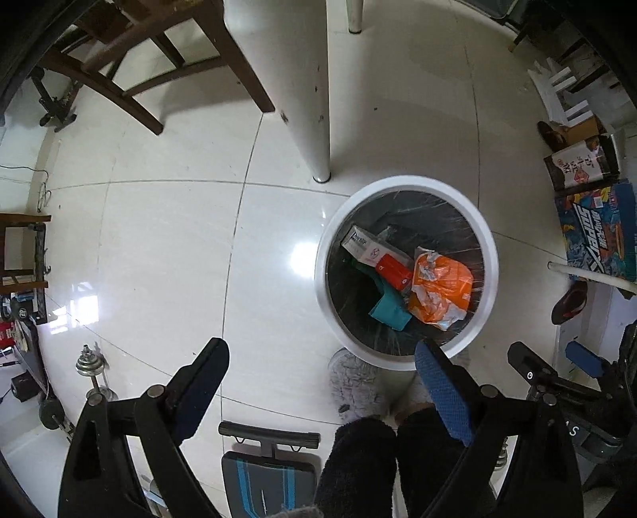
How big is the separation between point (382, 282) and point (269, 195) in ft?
1.166

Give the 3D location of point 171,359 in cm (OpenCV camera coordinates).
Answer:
(-46.4, 27.5, 62.2)

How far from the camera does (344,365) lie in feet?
1.725

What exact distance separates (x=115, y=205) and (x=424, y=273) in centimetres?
94.3

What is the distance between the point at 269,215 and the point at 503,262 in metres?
0.630

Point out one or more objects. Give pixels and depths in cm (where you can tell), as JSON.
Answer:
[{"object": "wooden chair", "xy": [176, 74]}, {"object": "white carton", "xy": [368, 247], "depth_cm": 33.3}, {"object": "red box", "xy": [394, 271], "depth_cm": 34.5}, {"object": "white table leg", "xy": [303, 100], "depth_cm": 19.7}, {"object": "round white bin", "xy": [492, 255], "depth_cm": 27.3}, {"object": "orange snack bag", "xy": [440, 293], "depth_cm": 32.4}]

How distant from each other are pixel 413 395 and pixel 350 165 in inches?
23.21

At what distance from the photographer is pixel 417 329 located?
369 millimetres

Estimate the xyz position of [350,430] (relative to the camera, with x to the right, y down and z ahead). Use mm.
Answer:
(63, 341, 441)

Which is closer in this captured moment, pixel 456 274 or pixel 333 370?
pixel 456 274

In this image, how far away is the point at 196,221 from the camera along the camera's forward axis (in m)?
0.584

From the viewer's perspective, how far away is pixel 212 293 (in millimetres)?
593

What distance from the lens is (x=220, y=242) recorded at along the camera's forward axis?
58.2 cm

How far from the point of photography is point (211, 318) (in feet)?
1.963

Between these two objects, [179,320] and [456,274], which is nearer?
[456,274]

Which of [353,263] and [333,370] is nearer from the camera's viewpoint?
[353,263]

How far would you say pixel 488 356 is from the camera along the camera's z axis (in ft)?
1.801

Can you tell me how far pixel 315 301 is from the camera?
0.573 metres
